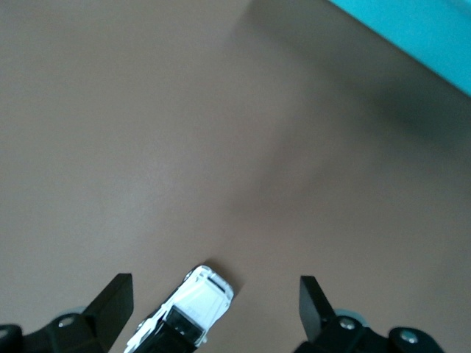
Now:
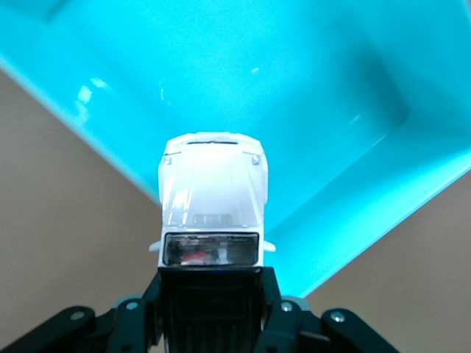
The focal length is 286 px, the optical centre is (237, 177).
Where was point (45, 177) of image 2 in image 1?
[284, 112]
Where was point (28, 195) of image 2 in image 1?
[270, 135]
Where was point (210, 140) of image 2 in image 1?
moved
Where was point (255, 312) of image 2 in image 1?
moved
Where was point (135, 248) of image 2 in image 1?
[382, 176]
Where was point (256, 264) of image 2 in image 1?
moved
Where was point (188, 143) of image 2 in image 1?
moved
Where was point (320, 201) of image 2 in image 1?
out of view
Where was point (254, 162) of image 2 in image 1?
moved
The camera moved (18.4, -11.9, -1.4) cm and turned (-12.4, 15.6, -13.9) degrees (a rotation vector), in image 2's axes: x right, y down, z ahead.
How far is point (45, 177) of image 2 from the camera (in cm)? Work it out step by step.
Same point in image 1: (284, 112)
Lens distortion: small
With the camera's turn undone = (284, 112) rotated by (12.4, -15.6, 13.9) degrees = (230, 49)
Shift in x = 230 − 45 = 185 px
Pixels from centre = 230 − 237 = -7 px
Depth = (focal length × move right − pixels from centre × move ahead) ÷ shift = (286 × 18.4 − (-7) × (-1.4)) ÷ 185 = (5262.4 − 9.8) ÷ 185 = 5252.6 ÷ 185 = 28.4 cm
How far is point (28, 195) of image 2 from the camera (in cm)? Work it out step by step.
Same point in image 1: (270, 135)
Lens distortion: small
With the camera's turn undone = (270, 135) rotated by (12.4, -15.6, 13.9) degrees = (209, 69)
Shift in x = 209 − 28 = 181 px
Pixels from centre = 209 − 237 = -28 px
Depth = (focal length × move right − pixels from centre × move ahead) ÷ shift = (286 × 18.4 − (-28) × (-1.4)) ÷ 181 = (5262.4 − 39.2) ÷ 181 = 5223.2 ÷ 181 = 28.9 cm
